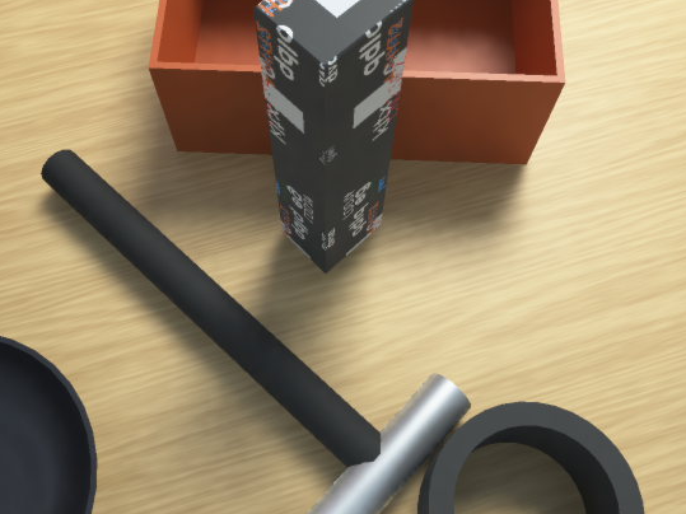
The vector from the bin located at (x=444, y=34) to the hammer located at (x=276, y=370) has a length of 26.0 cm.
The straight-line distance between point (x=141, y=493) and the box located at (x=332, y=99) is 23.6 cm.
Point (x=28, y=461) is farther from the camera than the box located at (x=332, y=99) by 10.7 cm.
Measured from the camera, the farther of the bin located at (x=444, y=34) and the hammer located at (x=276, y=370) is the bin.
In camera coordinates, point (x=144, y=192) has a depth of 46.8 cm.
The z-distance from the camera to point (x=141, y=493) is 39.8 cm.
The camera sees point (x=617, y=69) at a depth of 51.0 cm.
